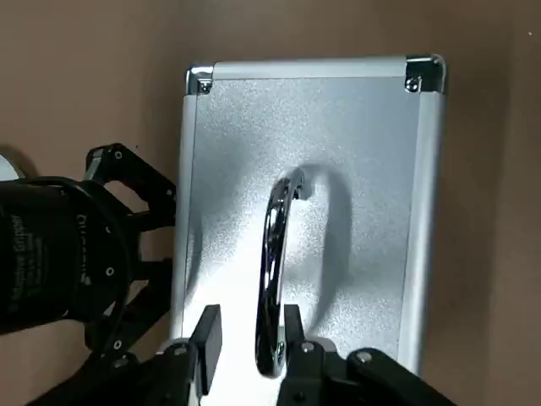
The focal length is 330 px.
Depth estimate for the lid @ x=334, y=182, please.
Somewhere near 18.3 cm.
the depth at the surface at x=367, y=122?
It's about 17.9 cm away.
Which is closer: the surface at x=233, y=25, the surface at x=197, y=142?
The surface at x=197, y=142 is closer to the camera.
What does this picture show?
A silver, box-like object with a shiny curved handle sits on a brown surface, with black robotic gripper parts at the left and bottom of the view.
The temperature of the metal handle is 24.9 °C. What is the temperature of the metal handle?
The metal handle's temperature is 24.9 °C.
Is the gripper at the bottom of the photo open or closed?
Open
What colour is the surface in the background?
Brown
